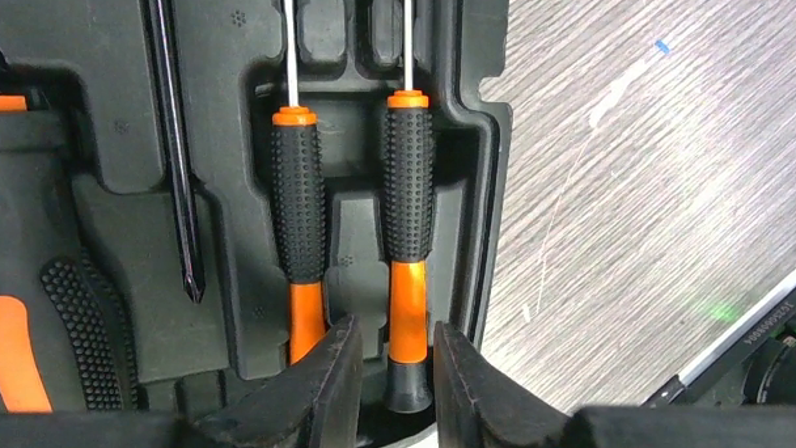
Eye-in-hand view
Operator: Robot, is the fat orange-handled screwdriver at (56, 353) under 3 centimetres from your finger tips? Reply YES or NO.
Robot: NO
Operator: Do I correct left or right to get aligned with the slim screwdriver at (299, 180)?
Robot: left
Operator: How far does the TCP still need to travel forward to reach the level of the tool case at (68, 25)? Roughly is fine.
Robot: 2 centimetres
Operator: How far does the TCP still need to travel forward to reach the level of the large screwdriver at (409, 193)? Roughly is fine.
Robot: 2 centimetres
Operator: Compute the distance along the gripper's forward axis from the finger tips to the slim screwdriver at (299, 180). Roughly is fine.
Robot: 2 centimetres
